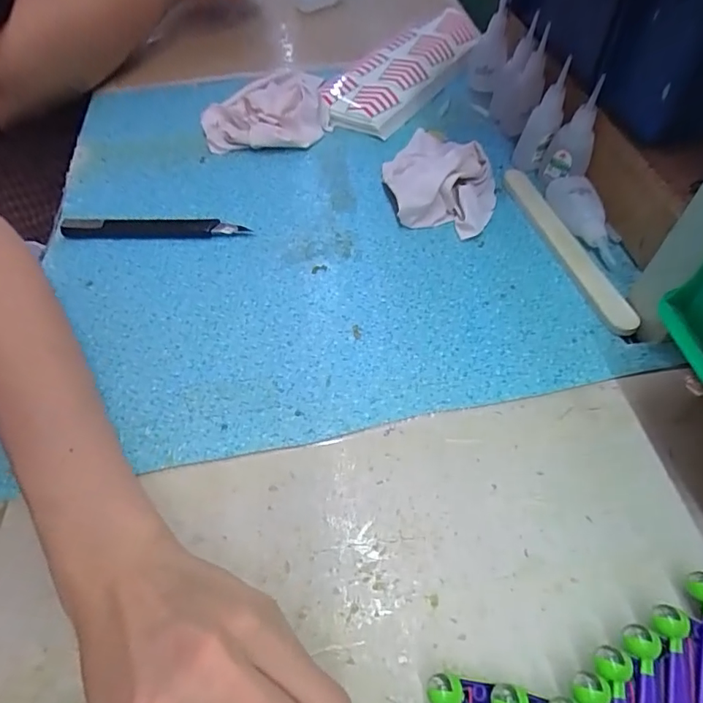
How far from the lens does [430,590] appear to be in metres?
0.240

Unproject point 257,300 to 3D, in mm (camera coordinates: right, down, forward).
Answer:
(-67, -36, 347)

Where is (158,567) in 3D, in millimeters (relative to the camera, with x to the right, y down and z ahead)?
(-83, 93, 211)

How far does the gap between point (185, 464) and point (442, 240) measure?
0.794 feet

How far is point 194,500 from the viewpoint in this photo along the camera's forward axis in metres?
0.267

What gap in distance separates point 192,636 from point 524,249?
1.054 ft

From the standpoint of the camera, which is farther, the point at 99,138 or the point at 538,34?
the point at 99,138

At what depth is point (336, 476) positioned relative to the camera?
0.273 metres

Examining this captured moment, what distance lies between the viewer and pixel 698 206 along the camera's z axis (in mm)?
261

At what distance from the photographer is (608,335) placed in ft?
1.053

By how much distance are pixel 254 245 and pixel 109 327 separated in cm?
12.0

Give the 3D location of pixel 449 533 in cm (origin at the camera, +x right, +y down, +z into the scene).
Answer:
(5.1, 9.4, 25.4)

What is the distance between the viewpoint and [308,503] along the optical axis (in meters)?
0.265

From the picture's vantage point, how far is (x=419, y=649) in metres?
0.226

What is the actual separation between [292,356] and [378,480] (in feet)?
0.325

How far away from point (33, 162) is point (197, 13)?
11.53 inches

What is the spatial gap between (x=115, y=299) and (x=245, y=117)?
0.209 m

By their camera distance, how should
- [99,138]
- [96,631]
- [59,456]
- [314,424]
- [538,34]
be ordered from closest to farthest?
1. [96,631]
2. [59,456]
3. [314,424]
4. [538,34]
5. [99,138]

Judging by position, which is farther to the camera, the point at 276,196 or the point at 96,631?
the point at 276,196

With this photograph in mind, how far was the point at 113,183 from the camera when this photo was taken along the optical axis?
1.387 feet

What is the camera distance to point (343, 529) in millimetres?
257

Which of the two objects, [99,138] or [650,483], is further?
[99,138]

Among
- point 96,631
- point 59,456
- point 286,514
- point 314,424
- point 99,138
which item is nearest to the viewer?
point 96,631
